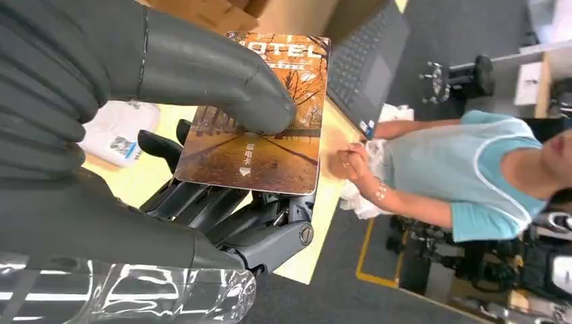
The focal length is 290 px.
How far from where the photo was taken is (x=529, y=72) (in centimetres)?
232.9

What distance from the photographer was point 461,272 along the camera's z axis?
1.713 meters

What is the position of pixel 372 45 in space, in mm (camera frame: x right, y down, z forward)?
(196, -272, 666)

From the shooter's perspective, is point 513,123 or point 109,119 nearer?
point 109,119

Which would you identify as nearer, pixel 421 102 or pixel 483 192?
pixel 483 192

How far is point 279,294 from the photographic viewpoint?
58.96 inches

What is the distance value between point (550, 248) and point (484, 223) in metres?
1.156

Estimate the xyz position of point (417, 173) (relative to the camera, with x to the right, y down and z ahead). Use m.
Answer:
(0.404, 0.027, 0.894)

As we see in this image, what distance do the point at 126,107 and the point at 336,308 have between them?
186.4 centimetres

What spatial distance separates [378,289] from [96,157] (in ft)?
7.442

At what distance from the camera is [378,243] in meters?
2.106

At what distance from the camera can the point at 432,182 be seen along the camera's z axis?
856 mm

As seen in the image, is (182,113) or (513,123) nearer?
(182,113)

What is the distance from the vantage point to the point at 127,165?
34.6 centimetres

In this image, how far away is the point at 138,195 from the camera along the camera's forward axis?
38.1 centimetres

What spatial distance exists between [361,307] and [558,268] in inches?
44.71

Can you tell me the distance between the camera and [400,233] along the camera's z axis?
2286 millimetres

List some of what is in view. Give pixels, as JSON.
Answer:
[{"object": "card", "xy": [275, 161]}]
